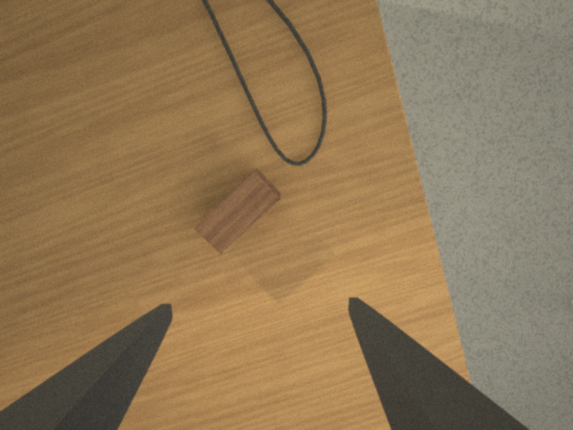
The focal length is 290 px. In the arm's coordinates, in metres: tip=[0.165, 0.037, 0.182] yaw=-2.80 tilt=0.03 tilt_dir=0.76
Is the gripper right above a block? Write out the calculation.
Block: pixel (238, 210)
Going straight down, the gripper lands at: (273, 222)
Offset right in the image ≈ -0.030 m
Offset up in the image ≈ 0.022 m
Image right, in the arm's axes = (cos(yaw), sin(yaw)) = (cos(-2.80), sin(-2.80)) = (-0.942, -0.335)
Image up, in the arm's axes = (-sin(yaw), cos(yaw)) = (0.335, -0.942)
Move = offset right · image right + offset up · image up = -0.030 · (-0.942, -0.335) + 0.022 · (0.335, -0.942) = (0.036, -0.011) m
New position = tip + move = (0.165, 0.037) + (0.036, -0.011) = (0.201, 0.026) m
Length of the move = √(0.036² + (-0.011)²) = 0.038 m
Lined up (within 0.02 m)? 0.038 ≥ 0.02, so no
